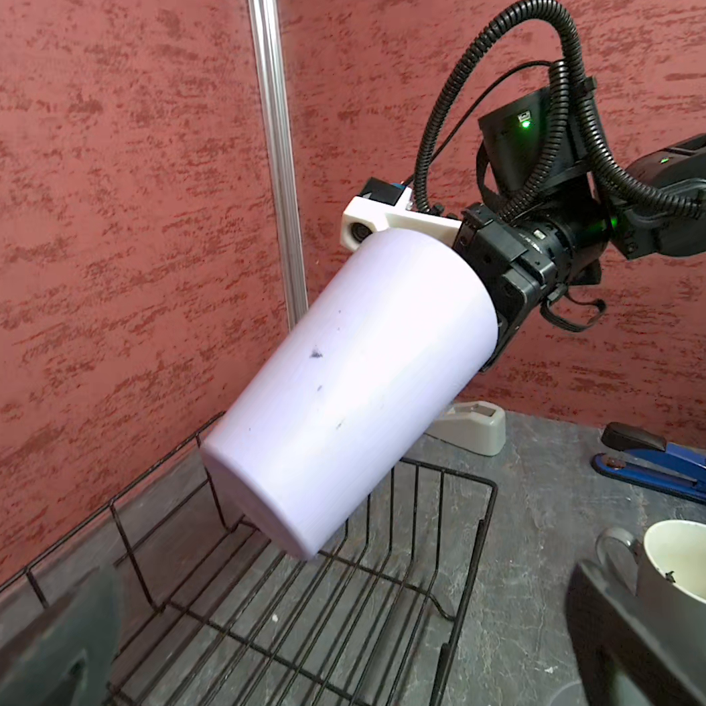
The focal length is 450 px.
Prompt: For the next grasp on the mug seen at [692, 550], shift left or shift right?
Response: right

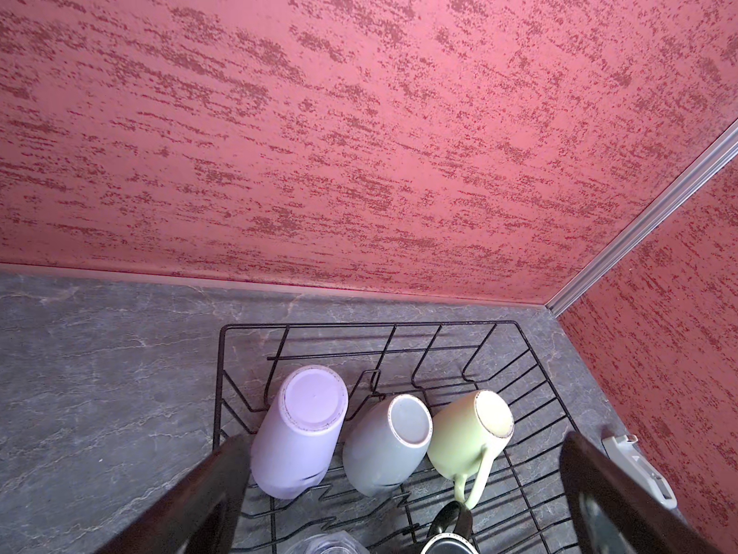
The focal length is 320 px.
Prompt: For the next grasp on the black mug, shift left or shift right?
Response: right

